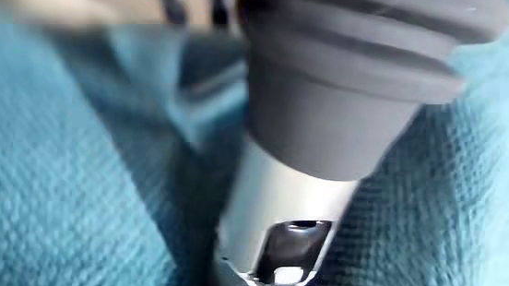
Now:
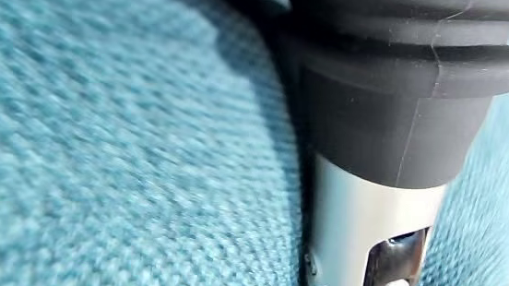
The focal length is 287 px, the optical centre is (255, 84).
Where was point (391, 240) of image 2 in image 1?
moved
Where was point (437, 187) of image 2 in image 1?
on the gripper
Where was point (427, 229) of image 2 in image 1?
on the gripper
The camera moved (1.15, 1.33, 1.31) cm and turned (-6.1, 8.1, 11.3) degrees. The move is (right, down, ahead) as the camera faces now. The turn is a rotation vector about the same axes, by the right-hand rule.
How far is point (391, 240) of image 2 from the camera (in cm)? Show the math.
Match in image 1: it moved, so can't triangulate
Depth ≈ 6.9 cm
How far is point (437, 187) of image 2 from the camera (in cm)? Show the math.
Match in image 1: it moves with the camera, so can't triangulate
Depth ≈ 6.7 cm
